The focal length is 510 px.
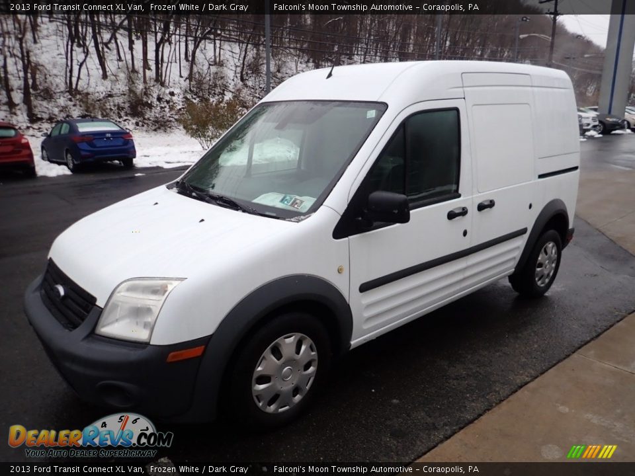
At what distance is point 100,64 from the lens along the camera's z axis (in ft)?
84.1

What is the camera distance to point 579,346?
12.9 feet

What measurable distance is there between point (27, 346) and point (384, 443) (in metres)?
2.75

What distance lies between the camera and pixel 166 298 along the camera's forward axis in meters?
2.35

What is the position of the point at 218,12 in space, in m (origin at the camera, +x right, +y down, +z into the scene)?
(-5.85, -13.33, 30.42)

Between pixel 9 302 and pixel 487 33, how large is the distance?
44.6 metres

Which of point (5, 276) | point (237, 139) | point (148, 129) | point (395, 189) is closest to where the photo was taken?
point (395, 189)

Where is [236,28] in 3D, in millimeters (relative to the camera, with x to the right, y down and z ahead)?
(-5148, -13301, 32656)

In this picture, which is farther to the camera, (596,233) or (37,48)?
(37,48)

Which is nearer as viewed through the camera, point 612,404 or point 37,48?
point 612,404

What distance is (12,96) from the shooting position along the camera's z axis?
73.7ft

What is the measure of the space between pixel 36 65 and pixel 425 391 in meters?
25.7

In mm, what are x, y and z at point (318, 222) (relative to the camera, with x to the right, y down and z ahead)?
(5, -84, 2781)

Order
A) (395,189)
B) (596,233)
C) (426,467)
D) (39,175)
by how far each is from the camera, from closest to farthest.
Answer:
(426,467)
(395,189)
(596,233)
(39,175)

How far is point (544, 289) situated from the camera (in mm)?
4871

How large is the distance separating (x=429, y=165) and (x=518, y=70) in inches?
58.9

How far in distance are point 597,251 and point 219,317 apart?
5.75 m

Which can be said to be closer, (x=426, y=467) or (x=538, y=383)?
(x=426, y=467)

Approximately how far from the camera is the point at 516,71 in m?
4.16

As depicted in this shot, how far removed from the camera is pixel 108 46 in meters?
27.1

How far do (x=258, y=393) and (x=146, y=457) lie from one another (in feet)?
2.19

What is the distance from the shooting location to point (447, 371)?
355 cm

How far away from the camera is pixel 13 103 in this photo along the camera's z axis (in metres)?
21.9
